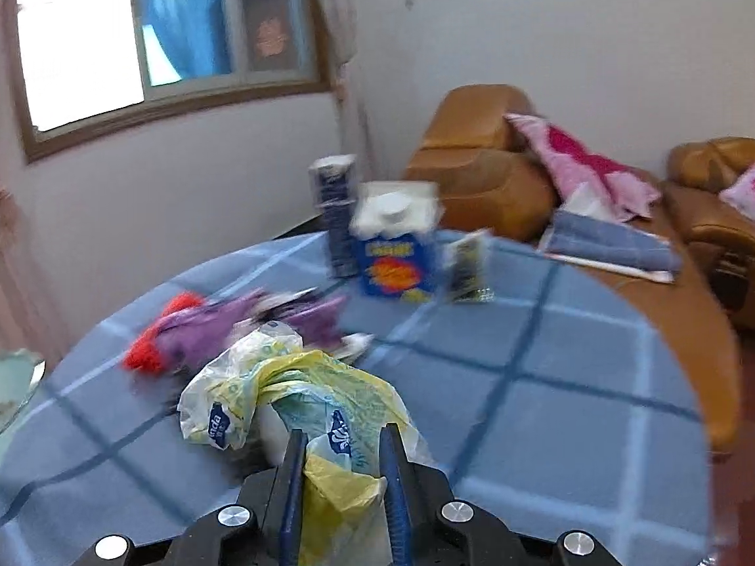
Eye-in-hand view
Question: Can you estimate how wide the blue juice carton at 396,216 actually is? Reply in plain English.
Answer: Probably around 8.0 cm.

Question: Tell me how far it is between the small packet at 466,255 and the blue juice carton at 396,216. Reply in plain English.
Answer: Around 11.4 cm, point to point.

Question: Measure the blue juice carton at 396,216 for me, longest side. Reply in plain English.
Answer: It's about 11.5 cm long.

Question: Which has the lower depth value, the blue juice carton at 396,216 or the small packet? Reply in plain English.
Answer: Looks like the blue juice carton.

